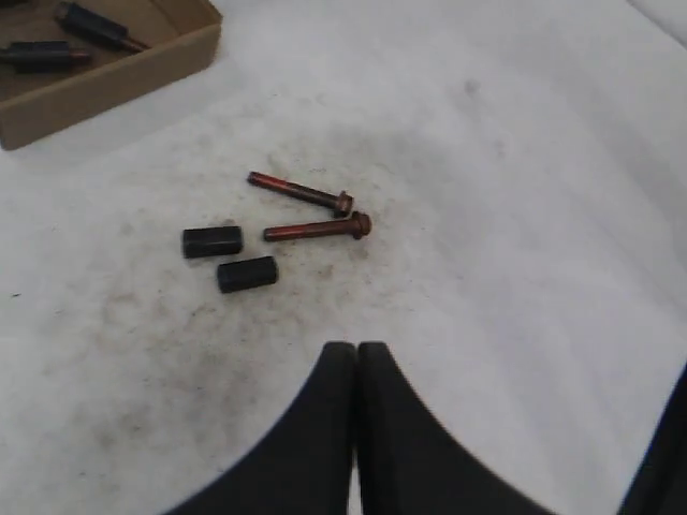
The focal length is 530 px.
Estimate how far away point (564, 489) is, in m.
0.338
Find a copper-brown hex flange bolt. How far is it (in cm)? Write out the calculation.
Pixel: (339, 204)
Opposite edges: (254, 185), (351, 207)
Size in pixels = √((351 − 254)² + (207 − 185)²) = 99 px
Actual size ≈ 6.8 cm
Distance = focal length × actual size / size in pixels = 530 × 6.8 / 99 = 36.4 cm
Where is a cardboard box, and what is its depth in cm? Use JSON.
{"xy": [41, 104], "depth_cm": 30.2}
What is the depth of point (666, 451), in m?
0.376
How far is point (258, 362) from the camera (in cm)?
30.9
